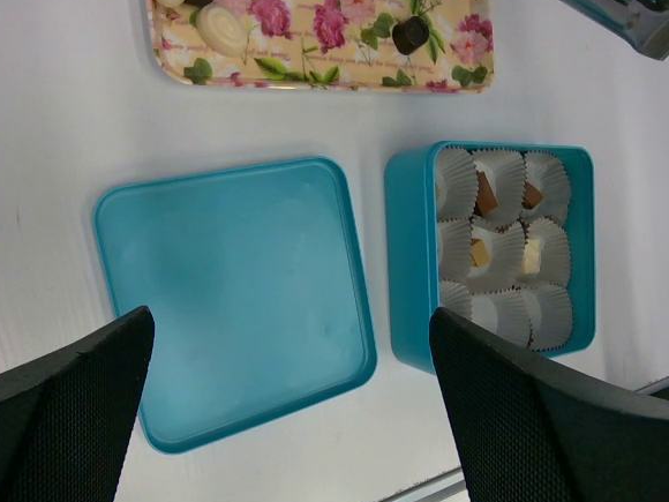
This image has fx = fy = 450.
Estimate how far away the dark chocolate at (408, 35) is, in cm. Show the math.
Real size ≈ 3.0 cm
Edge pixels: (394, 43), (427, 27)
Size in the image = √((427 - 394)² + (43 - 27)²) = 37 px
Depth = focal length · real size / size in the image = 450 · 3.0 / 37 = 36.5 cm
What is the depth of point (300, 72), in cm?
34.3
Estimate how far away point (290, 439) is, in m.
0.354
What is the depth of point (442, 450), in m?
0.416
